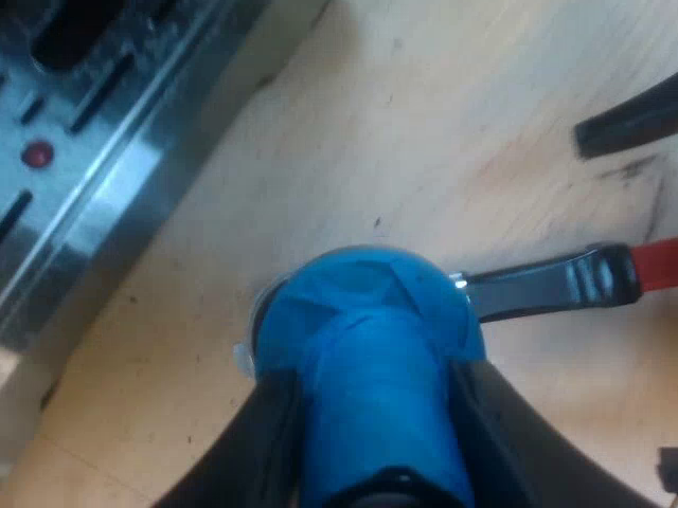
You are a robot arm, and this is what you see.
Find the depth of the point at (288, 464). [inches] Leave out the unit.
4

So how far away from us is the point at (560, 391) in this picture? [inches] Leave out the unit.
11

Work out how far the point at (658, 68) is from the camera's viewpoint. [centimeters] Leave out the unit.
31

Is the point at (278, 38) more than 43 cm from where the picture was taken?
no

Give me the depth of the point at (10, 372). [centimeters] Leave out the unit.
21

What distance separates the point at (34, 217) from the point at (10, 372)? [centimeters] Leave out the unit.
5

